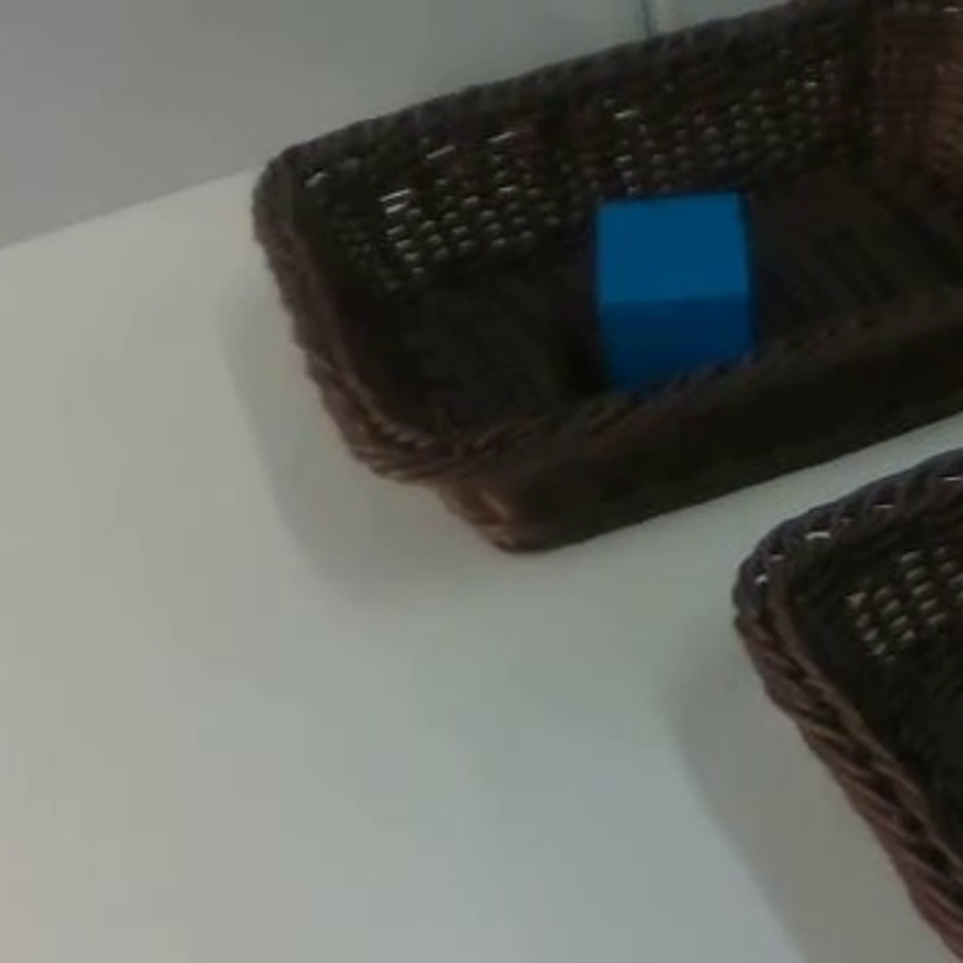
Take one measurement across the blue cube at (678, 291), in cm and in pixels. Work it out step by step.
Physical size ≈ 4.9 cm
Opposite edges: (597, 299), (748, 285)
Size in pixels = sqrt((748 - 597)^2 + (299 - 285)^2) = 152 px
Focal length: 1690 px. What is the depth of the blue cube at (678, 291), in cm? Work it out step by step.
Distance = focal length * physical size / size in pixels = 1690 * 4.9 / 152 = 54.5 cm
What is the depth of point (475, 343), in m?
0.615
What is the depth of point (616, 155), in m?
0.639
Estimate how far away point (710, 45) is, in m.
0.633
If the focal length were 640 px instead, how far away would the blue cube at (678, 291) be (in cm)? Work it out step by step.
Distance = focal length * physical size / size in pixels = 640 * 4.9 / 152 = 20.6 cm
